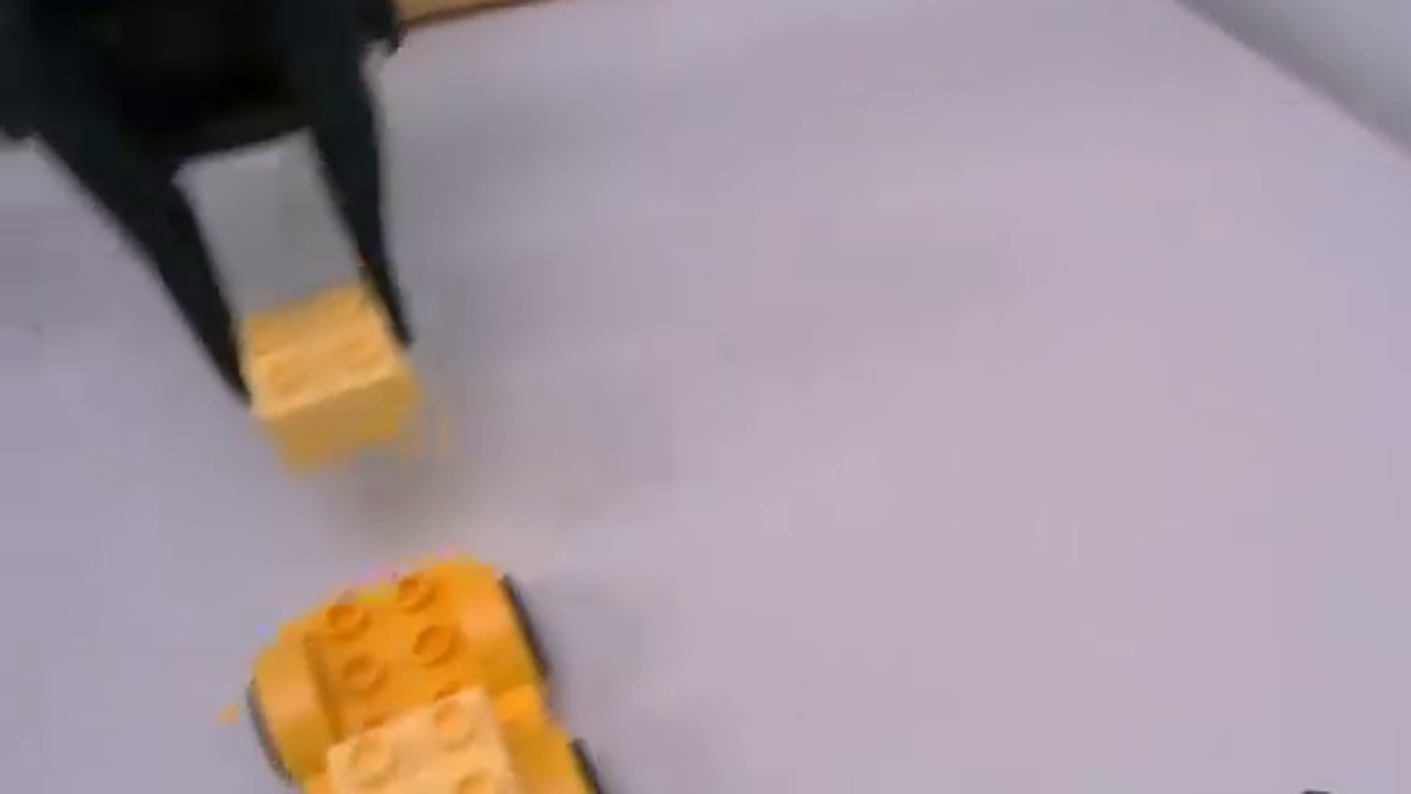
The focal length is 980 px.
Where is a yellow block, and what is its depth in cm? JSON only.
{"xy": [329, 374], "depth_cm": 20.8}
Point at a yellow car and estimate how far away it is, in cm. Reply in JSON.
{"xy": [401, 698], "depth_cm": 21.2}
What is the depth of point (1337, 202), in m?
0.374
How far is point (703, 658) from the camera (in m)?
0.247
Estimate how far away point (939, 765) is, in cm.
23.1
